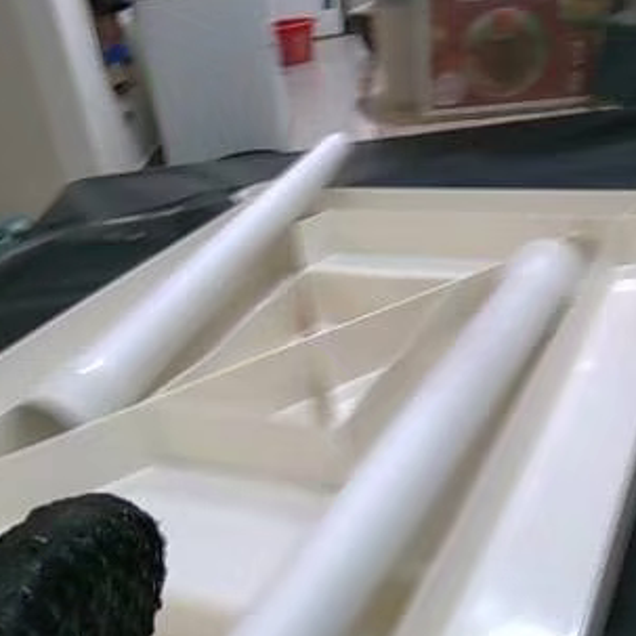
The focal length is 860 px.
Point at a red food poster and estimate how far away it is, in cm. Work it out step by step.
Location: (515, 7)
Endpoints: (431, 27), (601, 27)
Size in pixels = 601 - 431 = 170 px
Actual size ~ 18.5 cm
Distance from the camera = focal length * actual size / size in pixels = 860 * 18.5 / 170 = 93.6 cm
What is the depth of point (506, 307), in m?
0.414
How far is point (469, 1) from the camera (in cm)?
92.2
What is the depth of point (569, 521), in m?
0.315
